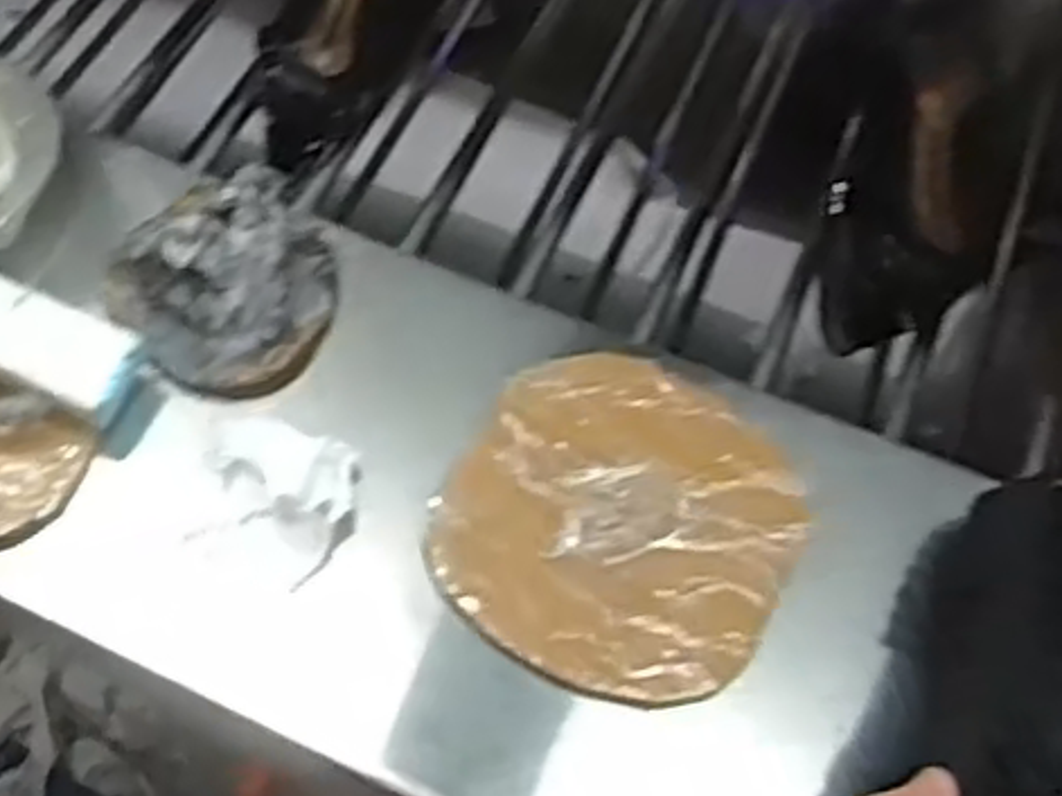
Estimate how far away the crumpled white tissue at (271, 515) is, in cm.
56.0
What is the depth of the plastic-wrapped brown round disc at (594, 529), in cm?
56.5
